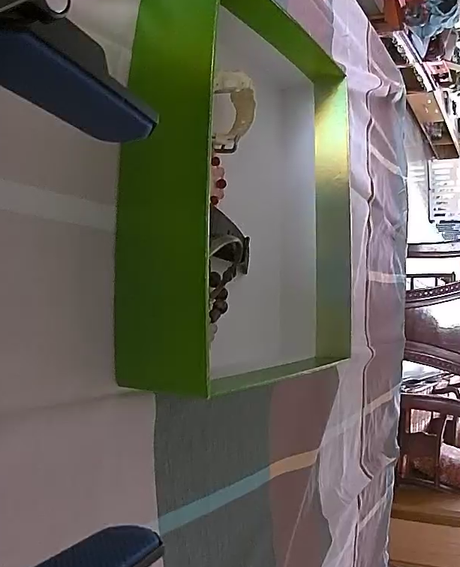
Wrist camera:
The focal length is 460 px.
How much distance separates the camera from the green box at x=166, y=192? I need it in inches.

10.0 inches

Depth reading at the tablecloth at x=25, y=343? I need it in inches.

9.0 inches

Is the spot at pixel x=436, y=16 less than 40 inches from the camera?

no

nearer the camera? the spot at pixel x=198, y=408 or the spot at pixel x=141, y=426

the spot at pixel x=141, y=426

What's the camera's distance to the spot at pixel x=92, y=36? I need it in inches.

10.3 inches

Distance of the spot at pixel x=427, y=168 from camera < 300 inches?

yes

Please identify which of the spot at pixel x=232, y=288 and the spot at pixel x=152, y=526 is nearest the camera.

the spot at pixel x=152, y=526

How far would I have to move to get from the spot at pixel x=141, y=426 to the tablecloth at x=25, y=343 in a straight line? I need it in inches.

4.1 inches

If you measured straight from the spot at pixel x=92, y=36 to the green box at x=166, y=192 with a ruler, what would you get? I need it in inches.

4.9 inches

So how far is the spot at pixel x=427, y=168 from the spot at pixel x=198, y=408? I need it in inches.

191.8 inches

